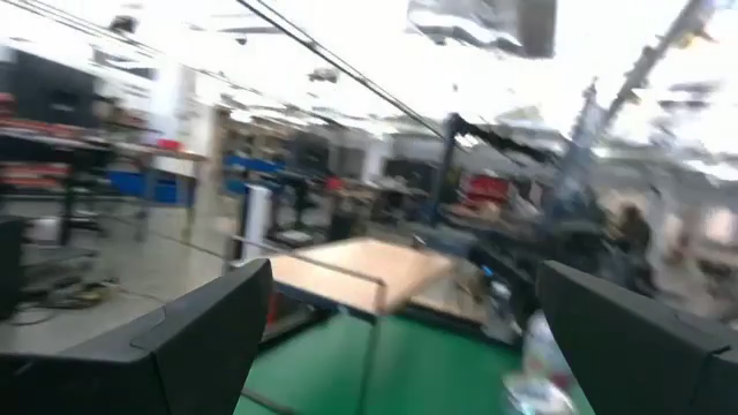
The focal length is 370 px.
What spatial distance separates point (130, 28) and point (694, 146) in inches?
215.70

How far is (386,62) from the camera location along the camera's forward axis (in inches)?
161.53

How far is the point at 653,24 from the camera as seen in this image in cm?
298.2

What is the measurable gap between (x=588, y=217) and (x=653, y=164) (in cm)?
381.0

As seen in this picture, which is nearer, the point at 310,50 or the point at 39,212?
the point at 39,212

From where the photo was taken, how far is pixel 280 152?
502.1 centimetres

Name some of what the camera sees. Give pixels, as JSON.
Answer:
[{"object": "shelf", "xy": [358, 270]}]

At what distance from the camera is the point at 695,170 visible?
11.365 ft

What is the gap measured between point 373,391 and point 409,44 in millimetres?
3867

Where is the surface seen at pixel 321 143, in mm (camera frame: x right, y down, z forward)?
(-676, -891, 4948)

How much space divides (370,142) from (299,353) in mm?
4420

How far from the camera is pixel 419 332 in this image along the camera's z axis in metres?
0.71

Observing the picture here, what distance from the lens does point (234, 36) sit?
13.500ft

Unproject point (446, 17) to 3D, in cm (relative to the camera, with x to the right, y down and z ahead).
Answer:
(69.3, -179.3, 344.8)

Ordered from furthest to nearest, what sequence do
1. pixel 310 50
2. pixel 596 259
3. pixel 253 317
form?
pixel 310 50
pixel 596 259
pixel 253 317

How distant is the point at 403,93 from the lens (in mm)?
4437

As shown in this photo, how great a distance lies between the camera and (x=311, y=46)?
4096mm

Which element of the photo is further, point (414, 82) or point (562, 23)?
point (414, 82)
